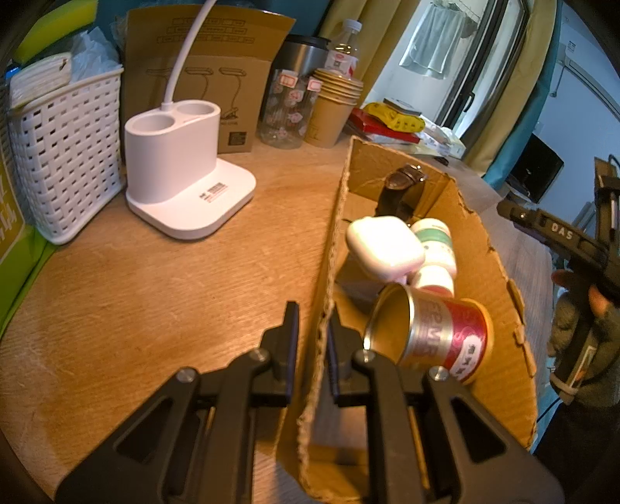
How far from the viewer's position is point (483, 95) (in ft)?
3.305

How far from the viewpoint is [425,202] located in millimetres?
249

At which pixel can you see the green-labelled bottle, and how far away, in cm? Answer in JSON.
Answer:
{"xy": [436, 244], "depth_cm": 16.5}

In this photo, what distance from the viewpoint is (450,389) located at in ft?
0.185

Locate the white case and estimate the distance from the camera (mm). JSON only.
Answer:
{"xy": [384, 248], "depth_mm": 132}

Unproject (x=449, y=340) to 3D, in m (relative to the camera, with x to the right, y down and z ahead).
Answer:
(0.068, 0.043, 0.094)

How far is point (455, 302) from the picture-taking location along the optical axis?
0.109 meters

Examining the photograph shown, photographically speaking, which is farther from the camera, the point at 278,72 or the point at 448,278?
the point at 278,72

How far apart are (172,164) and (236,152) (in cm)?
13.1

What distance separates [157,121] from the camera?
0.460 ft

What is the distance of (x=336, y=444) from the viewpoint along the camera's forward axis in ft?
0.321

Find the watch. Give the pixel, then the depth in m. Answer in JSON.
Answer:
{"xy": [401, 194], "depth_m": 0.185}

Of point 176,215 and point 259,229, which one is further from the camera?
point 259,229

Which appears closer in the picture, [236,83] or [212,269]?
[212,269]

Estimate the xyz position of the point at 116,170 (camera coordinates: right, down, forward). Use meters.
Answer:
(-0.170, -0.072, 0.151)

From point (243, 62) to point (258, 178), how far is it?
0.429ft

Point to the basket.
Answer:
[66,155]

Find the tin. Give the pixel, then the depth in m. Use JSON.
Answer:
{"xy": [430, 333], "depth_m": 0.094}

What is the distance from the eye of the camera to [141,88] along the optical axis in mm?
144

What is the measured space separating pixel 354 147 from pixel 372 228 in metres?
0.122

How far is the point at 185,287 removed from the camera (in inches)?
5.37

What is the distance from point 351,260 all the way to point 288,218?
0.220 feet
